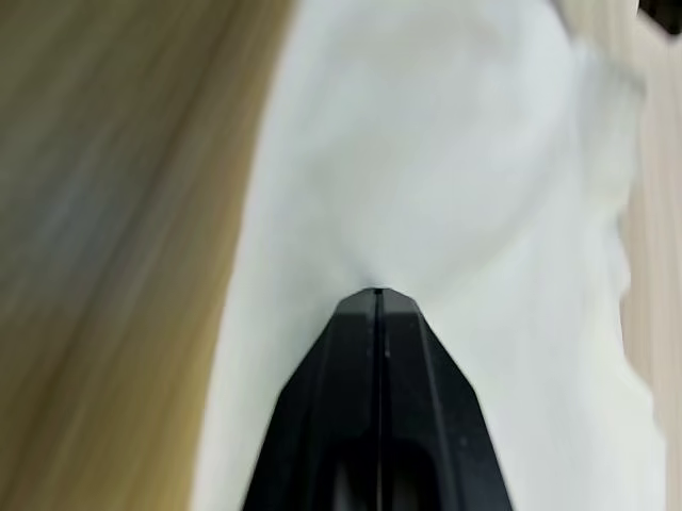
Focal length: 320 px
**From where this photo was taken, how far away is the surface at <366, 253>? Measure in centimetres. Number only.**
10.0

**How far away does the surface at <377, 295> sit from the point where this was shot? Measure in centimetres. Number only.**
8.0

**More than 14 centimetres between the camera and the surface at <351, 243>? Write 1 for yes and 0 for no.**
0

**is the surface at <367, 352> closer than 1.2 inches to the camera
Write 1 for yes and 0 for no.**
0

